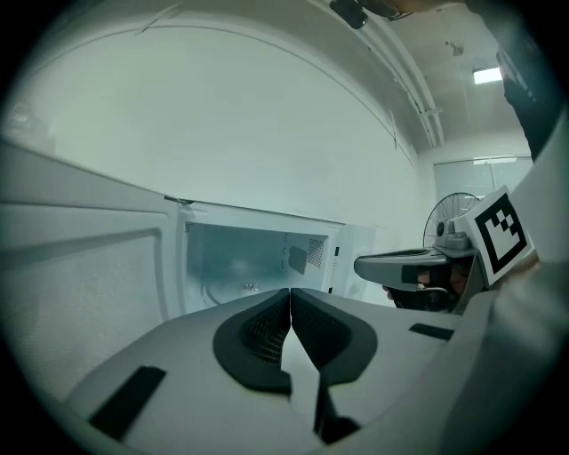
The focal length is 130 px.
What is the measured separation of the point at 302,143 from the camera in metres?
0.564

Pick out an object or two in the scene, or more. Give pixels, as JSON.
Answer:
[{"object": "fan", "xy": [445, 212]}]

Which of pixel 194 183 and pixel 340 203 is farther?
pixel 340 203

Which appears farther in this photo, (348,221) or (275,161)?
(348,221)

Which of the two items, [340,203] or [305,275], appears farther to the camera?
[340,203]

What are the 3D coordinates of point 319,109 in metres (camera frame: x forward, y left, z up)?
(0.606, -0.189, 0.660)

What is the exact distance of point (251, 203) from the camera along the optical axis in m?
0.480

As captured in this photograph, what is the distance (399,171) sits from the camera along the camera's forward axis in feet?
3.599

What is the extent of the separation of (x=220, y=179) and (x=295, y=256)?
0.362 m

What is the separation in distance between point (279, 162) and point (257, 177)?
0.389 feet

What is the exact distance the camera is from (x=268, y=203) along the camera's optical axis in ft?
1.665

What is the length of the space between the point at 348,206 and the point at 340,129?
47.9 cm

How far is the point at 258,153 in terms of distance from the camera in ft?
1.562

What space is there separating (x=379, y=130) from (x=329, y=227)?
1.311 m

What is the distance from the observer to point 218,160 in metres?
0.412

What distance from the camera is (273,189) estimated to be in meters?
0.514

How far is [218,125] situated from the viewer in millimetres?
396

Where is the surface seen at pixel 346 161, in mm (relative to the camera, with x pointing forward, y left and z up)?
(701, -350, 381)
